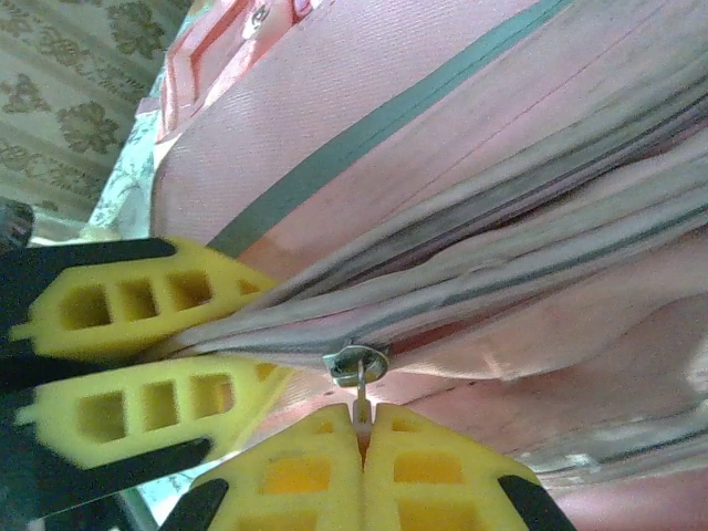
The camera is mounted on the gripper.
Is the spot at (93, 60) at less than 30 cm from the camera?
No
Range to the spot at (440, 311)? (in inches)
3.5 in
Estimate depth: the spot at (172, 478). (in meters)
0.336 m
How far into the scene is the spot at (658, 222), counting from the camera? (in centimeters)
8.0 cm
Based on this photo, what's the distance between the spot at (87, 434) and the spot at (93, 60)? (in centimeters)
59.1 cm
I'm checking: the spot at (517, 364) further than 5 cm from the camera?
Yes
